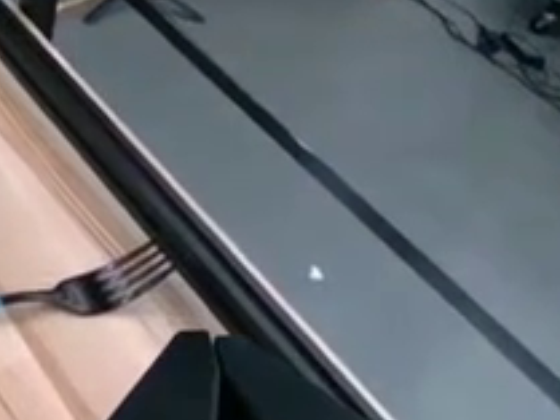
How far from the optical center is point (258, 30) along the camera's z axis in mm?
2895

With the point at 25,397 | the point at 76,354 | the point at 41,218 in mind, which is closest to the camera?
the point at 25,397

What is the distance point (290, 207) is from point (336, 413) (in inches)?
81.40

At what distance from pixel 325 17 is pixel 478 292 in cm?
137.3

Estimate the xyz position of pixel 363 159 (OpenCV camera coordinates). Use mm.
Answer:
(215, -139, 2446)

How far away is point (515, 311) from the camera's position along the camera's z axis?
2110mm

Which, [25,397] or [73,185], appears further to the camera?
[73,185]

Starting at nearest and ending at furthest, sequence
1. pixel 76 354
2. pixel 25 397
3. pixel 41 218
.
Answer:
1. pixel 25 397
2. pixel 76 354
3. pixel 41 218

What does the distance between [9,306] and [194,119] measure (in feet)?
6.468

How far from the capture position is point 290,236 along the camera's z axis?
6.759ft

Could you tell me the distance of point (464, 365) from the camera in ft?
6.241

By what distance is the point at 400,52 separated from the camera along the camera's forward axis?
3104mm

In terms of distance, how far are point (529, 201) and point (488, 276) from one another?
44.1 centimetres

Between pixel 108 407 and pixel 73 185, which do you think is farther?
pixel 73 185

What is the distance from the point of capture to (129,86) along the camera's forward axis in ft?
7.719

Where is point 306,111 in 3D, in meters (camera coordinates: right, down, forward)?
(0.066, -0.285, 2.553)

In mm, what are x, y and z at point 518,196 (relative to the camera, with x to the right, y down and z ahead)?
(648, -37, 2556)

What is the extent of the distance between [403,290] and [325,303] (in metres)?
0.219

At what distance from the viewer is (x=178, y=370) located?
0.297 feet

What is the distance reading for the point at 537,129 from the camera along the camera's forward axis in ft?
9.663

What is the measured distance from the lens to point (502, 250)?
2.302m

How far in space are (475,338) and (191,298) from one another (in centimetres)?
163.9
